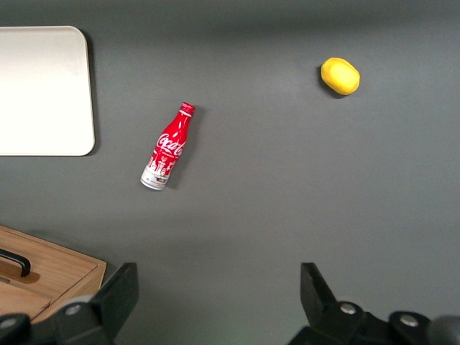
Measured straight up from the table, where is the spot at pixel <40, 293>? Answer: about 16.0 cm
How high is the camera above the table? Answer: about 60.4 cm
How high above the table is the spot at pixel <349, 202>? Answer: about 0.0 cm
